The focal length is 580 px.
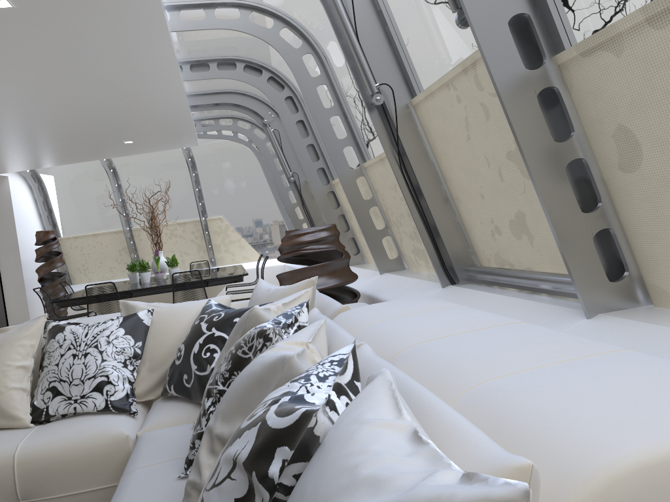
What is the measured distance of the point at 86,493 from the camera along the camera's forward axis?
238 centimetres

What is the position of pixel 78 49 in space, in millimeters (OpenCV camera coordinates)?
(-2070, -1631, 4689)

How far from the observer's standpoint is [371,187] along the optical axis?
207 inches

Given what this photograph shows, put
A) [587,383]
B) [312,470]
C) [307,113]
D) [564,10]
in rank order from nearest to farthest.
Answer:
[312,470] → [587,383] → [564,10] → [307,113]

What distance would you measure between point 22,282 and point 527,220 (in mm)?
10239

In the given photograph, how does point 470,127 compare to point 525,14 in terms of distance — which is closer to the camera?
point 525,14

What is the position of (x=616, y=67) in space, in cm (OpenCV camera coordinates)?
(93, -61, 192)

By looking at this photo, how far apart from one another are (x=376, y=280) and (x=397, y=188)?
95cm

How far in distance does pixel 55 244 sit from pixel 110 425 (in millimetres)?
8858

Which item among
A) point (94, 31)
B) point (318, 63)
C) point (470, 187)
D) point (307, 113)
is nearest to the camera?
point (470, 187)

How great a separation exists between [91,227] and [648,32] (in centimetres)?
1160

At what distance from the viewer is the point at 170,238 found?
11716mm

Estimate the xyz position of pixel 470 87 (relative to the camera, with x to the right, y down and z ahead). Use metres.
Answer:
(0.66, -0.80, 2.85)

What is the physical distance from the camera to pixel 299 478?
2.83 feet

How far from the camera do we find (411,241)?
15.9ft

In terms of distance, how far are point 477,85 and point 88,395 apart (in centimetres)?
233

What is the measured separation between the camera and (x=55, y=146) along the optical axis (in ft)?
27.7

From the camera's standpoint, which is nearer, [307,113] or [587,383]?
[587,383]

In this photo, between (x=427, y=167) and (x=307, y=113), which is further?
(x=307, y=113)

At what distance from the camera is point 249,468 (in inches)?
38.5

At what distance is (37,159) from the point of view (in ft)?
30.3

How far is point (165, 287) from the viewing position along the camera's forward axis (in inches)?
292

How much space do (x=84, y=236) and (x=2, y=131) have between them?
16.0 ft
